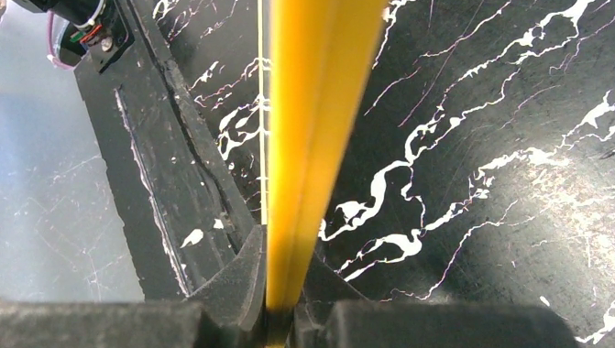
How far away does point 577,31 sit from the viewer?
25.8 cm

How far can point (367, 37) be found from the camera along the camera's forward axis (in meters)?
0.041

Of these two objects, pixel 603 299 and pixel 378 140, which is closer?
pixel 603 299

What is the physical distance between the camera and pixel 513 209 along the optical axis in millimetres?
254

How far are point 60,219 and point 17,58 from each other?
0.345 m

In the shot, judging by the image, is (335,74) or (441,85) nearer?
(335,74)

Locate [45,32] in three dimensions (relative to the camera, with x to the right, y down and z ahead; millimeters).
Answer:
(-420, -227, 610)

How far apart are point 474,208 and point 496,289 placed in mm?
52

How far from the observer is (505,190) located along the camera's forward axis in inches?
10.19

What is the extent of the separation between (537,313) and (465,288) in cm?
24.5

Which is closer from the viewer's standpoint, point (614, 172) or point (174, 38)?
point (614, 172)

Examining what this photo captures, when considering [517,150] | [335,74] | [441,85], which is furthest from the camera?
[441,85]

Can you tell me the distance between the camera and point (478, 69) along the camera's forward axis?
28.2 centimetres

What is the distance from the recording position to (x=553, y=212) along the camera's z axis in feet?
0.801

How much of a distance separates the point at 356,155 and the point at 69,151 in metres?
0.406

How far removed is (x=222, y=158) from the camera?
379mm

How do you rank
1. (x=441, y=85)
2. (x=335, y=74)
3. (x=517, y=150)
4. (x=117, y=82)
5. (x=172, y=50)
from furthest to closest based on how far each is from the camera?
(x=117, y=82), (x=172, y=50), (x=441, y=85), (x=517, y=150), (x=335, y=74)

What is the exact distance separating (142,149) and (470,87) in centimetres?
33.8

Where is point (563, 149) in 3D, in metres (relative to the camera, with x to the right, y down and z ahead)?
(0.155, -0.015, 0.249)

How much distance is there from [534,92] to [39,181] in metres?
0.589

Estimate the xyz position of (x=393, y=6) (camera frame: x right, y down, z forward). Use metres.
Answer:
(0.069, -0.134, 0.323)

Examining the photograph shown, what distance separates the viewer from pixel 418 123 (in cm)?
29.4

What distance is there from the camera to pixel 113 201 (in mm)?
444
